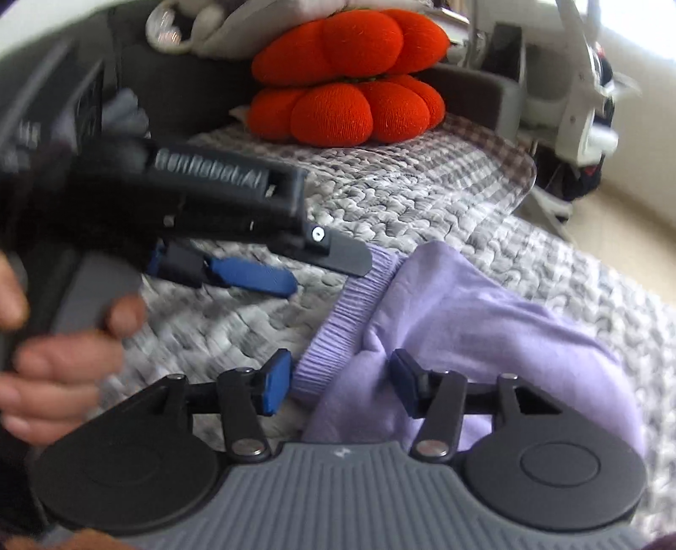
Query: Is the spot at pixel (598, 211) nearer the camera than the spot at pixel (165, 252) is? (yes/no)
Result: no
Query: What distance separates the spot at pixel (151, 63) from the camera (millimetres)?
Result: 471 mm
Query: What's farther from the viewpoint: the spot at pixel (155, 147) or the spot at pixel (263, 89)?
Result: the spot at pixel (263, 89)
